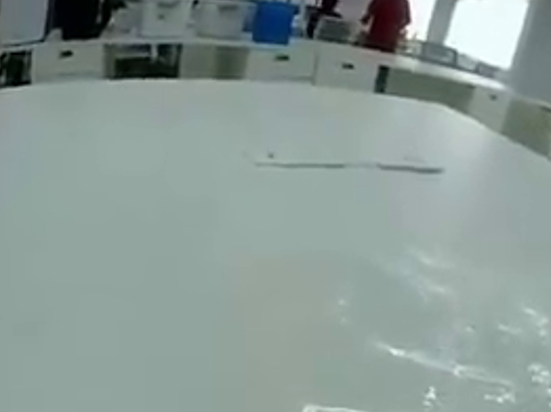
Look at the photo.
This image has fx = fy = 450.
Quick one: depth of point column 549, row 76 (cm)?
371.2 centimetres.
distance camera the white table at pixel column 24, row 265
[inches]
12.9 inches.
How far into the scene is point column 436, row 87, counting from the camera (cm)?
280.6 centimetres.
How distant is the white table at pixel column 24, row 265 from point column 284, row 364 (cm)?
23.4 centimetres.
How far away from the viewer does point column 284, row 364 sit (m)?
0.260 metres.
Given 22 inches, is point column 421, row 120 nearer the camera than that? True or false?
False.
